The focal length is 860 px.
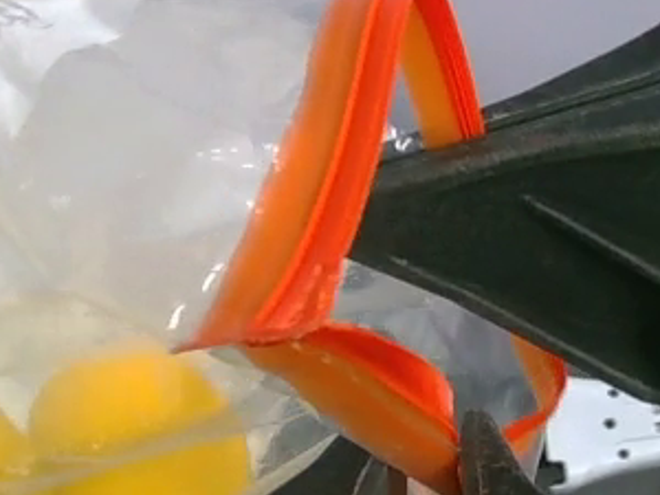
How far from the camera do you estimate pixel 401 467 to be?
0.396 feet

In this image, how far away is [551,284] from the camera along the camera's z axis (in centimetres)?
16.2

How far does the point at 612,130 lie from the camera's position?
144 millimetres

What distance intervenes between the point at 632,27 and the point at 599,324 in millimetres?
514

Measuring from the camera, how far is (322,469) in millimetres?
107

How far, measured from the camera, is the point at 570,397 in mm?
454

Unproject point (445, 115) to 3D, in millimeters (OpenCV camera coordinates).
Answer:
(20, -22, 148)

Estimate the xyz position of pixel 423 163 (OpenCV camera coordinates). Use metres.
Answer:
(0.016, -0.014, 0.149)

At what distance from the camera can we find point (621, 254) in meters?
0.16

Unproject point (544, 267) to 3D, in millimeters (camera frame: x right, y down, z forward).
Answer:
(41, 4, 160)

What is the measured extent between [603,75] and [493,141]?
1.10 inches

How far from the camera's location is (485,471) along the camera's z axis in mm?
103

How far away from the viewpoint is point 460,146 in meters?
0.15

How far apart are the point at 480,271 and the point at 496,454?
5.5 cm

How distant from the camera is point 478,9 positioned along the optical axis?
65.3 centimetres
